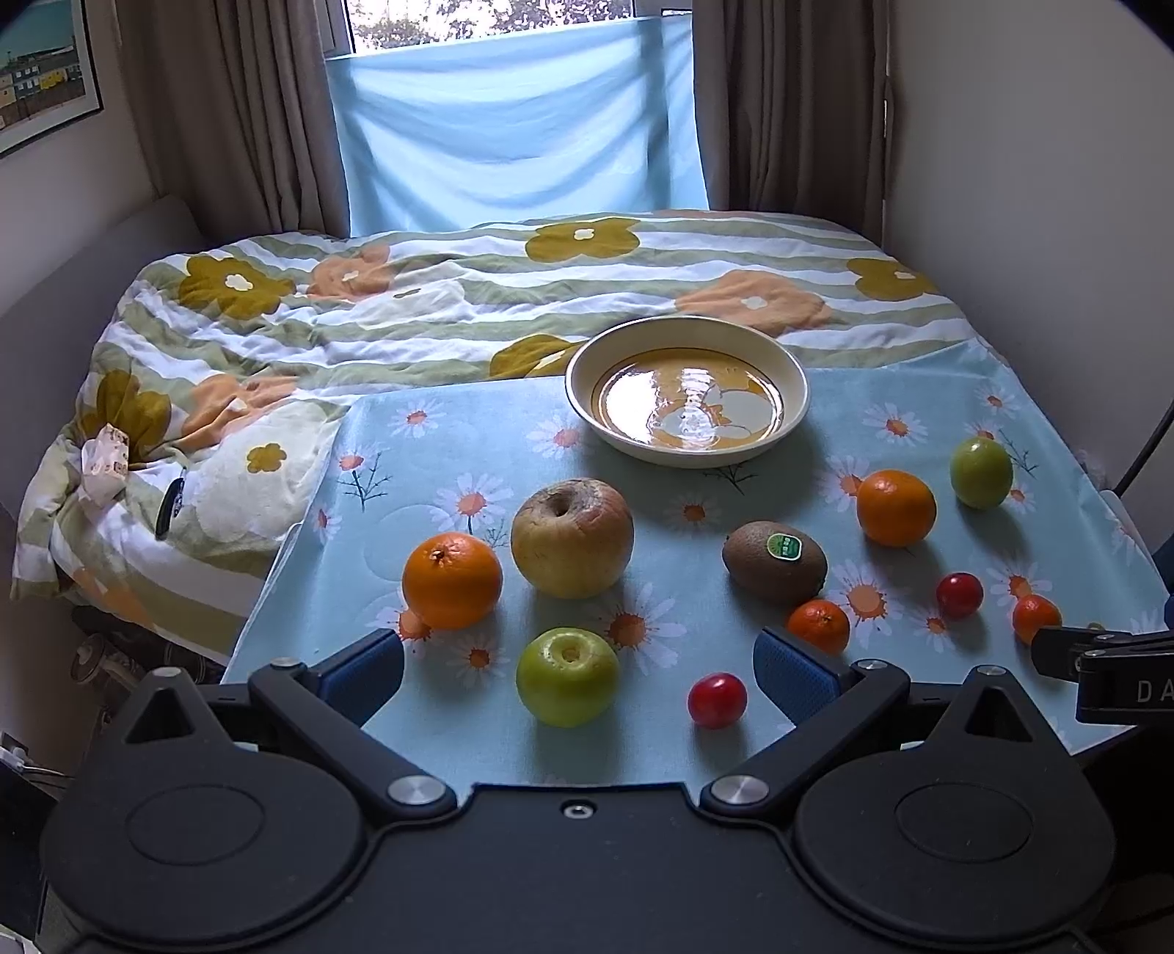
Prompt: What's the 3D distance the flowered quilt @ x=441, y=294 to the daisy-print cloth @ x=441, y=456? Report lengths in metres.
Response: 0.750 m

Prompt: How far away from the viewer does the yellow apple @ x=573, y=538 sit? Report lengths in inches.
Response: 11.6 in

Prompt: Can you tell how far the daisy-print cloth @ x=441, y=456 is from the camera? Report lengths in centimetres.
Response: 44.3 cm

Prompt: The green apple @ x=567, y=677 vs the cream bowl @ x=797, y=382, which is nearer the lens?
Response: the green apple

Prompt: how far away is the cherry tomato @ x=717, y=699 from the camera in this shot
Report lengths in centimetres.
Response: 25.7 cm

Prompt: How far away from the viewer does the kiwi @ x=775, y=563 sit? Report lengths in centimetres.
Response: 30.0 cm

